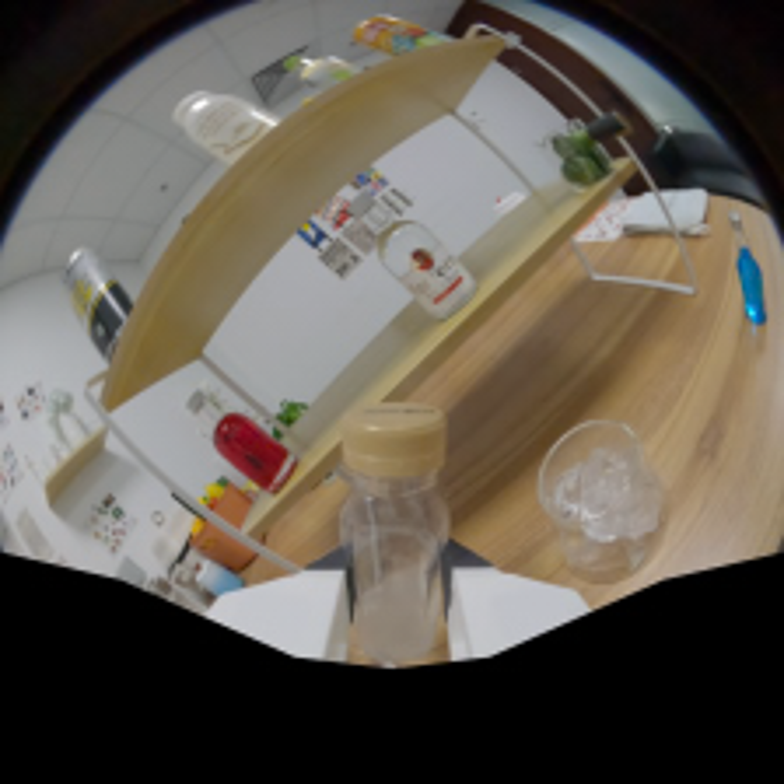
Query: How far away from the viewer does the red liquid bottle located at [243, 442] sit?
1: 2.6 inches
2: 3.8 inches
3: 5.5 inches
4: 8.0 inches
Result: 4
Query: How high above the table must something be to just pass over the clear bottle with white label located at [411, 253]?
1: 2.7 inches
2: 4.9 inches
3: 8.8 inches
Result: 3
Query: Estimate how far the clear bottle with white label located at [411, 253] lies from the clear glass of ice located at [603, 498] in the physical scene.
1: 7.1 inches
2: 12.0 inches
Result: 1
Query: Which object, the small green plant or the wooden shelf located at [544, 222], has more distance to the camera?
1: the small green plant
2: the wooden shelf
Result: 1
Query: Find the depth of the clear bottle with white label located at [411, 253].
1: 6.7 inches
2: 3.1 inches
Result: 1
